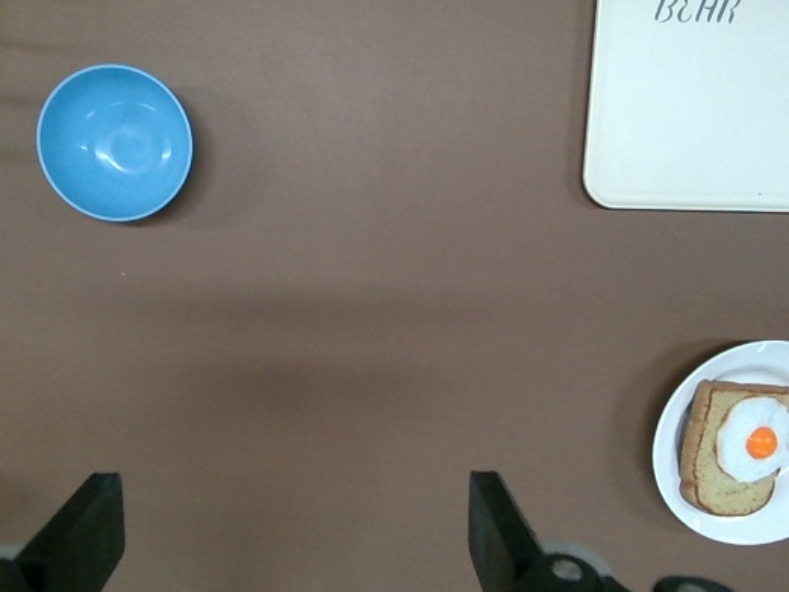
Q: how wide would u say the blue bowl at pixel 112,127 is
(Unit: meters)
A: 0.132
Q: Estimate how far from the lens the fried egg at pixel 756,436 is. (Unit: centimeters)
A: 58.0
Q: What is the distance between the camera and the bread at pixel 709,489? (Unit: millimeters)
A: 588
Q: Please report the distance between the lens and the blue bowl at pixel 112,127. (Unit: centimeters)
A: 54.0
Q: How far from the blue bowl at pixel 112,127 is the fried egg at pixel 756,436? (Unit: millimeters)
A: 694
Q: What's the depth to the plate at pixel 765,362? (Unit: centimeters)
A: 58.7
